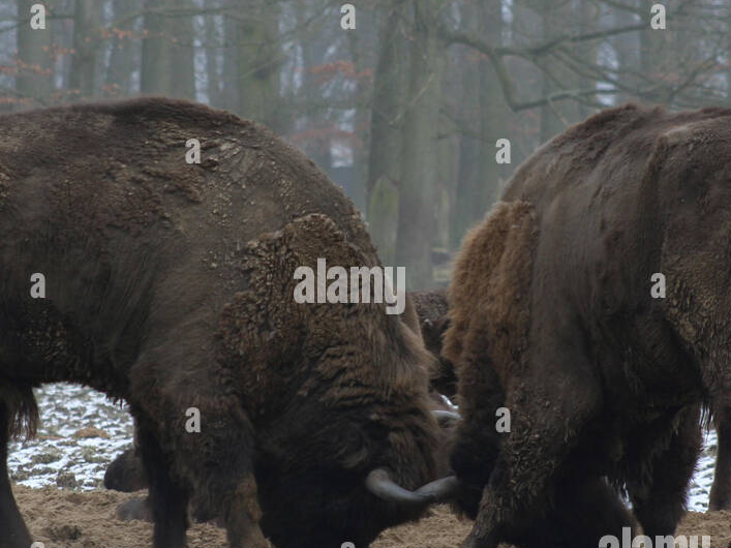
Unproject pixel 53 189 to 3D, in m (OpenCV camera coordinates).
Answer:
(-1.35, -0.36, 12.03)

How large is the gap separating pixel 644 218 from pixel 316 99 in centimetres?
3552

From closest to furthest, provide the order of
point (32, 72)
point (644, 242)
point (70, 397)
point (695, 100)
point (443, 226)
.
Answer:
point (644, 242), point (70, 397), point (695, 100), point (32, 72), point (443, 226)

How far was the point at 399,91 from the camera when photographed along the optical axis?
33.1 meters

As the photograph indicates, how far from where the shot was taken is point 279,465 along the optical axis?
39.4 feet

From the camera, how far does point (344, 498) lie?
1199 centimetres

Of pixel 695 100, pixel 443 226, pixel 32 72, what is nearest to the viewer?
pixel 695 100

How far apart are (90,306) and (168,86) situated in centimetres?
3035

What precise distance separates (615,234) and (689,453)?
185 cm

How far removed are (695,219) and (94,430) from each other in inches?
492

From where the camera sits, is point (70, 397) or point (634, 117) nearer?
point (634, 117)

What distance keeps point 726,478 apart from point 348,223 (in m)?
4.65

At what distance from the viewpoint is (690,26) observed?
3200cm

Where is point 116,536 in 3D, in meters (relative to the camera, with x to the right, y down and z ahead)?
(-1.32, 1.38, 14.71)

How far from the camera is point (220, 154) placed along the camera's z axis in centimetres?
1232

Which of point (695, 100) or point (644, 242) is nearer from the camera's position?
point (644, 242)

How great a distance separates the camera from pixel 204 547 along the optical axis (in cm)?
1432

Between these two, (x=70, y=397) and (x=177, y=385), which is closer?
(x=177, y=385)

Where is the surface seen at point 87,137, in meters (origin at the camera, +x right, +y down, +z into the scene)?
(-1.24, -0.61, 12.41)

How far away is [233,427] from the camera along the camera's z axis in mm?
11541

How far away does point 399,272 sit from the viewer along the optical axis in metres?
14.1

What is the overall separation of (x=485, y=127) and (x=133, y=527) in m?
28.1

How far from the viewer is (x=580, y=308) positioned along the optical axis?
11.8m
